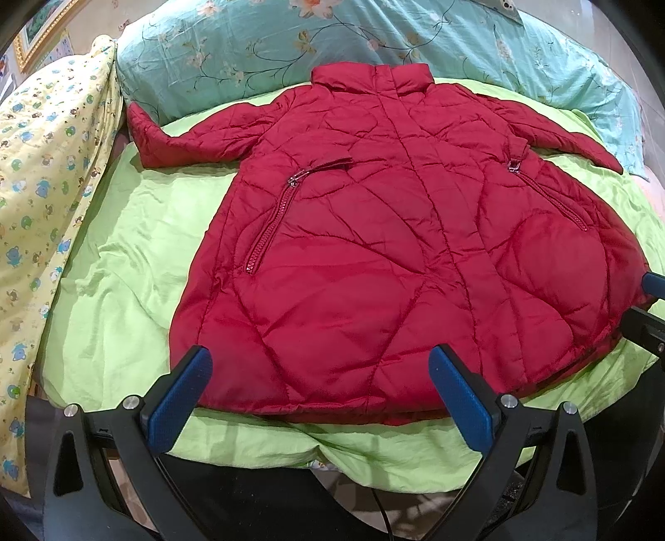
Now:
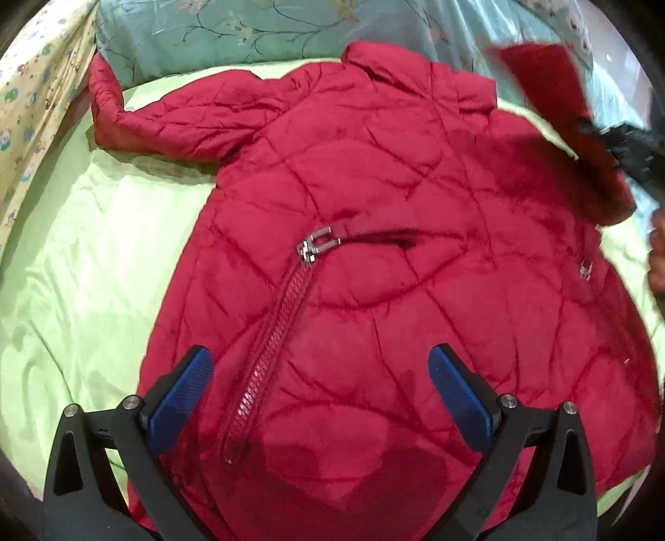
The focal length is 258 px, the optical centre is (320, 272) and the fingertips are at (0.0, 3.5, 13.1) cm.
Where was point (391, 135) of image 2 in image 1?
[341, 121]
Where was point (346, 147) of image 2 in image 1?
[313, 133]
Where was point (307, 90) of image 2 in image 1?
[287, 107]
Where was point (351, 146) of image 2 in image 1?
[316, 132]
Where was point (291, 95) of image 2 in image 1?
[277, 113]
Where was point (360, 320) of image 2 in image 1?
[322, 200]
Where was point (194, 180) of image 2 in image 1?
[225, 173]
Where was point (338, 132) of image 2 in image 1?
[308, 127]
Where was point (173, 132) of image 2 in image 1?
[208, 144]
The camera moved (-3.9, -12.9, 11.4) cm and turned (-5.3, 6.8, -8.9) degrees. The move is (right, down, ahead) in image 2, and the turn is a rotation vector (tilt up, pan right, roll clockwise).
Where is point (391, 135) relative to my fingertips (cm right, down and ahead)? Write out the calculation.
Match in image 1: (341, 121)
Lens distortion: large, but it mostly cancels out here
Without the rotation = (341, 121) rotated by (5.3, -6.8, 8.9) degrees = (337, 92)
Disparity in x = 337 - 391 = -54 px
Pixels from centre = 337 - 320 = 17 px
Depth = (focal length * move right - pixels from centre * move ahead) / disparity = (258 * (-3.9) - 17 * 11.4) / (-54) = (-1006.2 - 193.8) / (-54) = -1200 / (-54) = 22.2 cm
Right of the camera ≈ 7.0 cm
Down from the camera ≈ -13.5 cm
Offset = (right, down, depth) - fingertips = (7.0, -13.5, 22.2) - (0.0, 3.5, 13.1) = (7.0, -17.0, 9.1) cm
Is that point where the fingertips would close? no
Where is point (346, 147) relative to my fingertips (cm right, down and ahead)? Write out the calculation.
Match in image 1: (313, 133)
Lens distortion: too large to triangulate
Depth by eye ≈ 20.8 cm
Right of the camera ≈ 2.3 cm
Down from the camera ≈ -11.0 cm
Offset = (right, down, depth) - fingertips = (2.3, -11.0, 20.8) - (0.0, 3.5, 13.1) = (2.3, -14.5, 7.7) cm
Is that point where the fingertips would close? no
